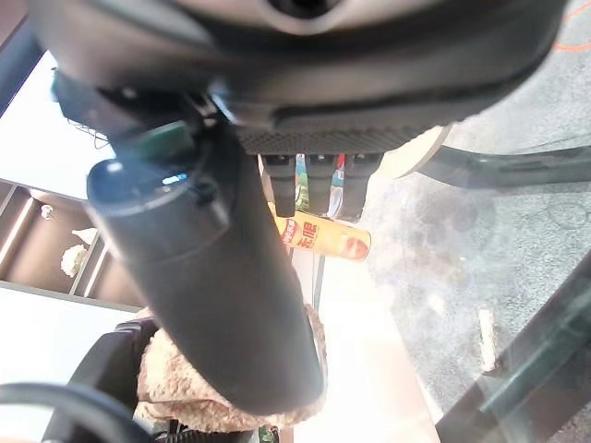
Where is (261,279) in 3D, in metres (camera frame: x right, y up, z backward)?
(-0.008, -0.012, -0.067)

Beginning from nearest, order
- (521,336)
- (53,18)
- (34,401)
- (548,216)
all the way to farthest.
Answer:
(53,18) < (34,401) < (521,336) < (548,216)

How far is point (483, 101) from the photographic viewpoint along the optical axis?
47 millimetres

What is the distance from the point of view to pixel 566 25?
0.618 meters

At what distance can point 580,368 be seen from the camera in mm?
175

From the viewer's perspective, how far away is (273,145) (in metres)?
0.064

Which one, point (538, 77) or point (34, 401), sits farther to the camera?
point (538, 77)

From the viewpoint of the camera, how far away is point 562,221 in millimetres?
516

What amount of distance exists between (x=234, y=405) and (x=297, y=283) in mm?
45

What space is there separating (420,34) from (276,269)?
0.054m

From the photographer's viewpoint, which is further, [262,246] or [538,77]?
[538,77]

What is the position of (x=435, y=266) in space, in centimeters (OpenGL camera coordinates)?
(39.8, -10.2, -77.7)

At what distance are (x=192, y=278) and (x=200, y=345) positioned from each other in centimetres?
2.2

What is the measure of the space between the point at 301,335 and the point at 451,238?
31.26 inches

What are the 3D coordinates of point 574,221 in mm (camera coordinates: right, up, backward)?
(513, 14, -497)

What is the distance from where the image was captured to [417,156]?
405mm

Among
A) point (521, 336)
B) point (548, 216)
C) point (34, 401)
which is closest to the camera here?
point (34, 401)

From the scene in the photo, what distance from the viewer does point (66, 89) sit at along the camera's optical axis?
4.8 cm

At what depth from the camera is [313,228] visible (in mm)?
497

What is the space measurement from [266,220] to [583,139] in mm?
765

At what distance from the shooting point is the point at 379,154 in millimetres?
95

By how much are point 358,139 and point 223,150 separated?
0.030 meters

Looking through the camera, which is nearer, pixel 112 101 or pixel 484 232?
pixel 112 101
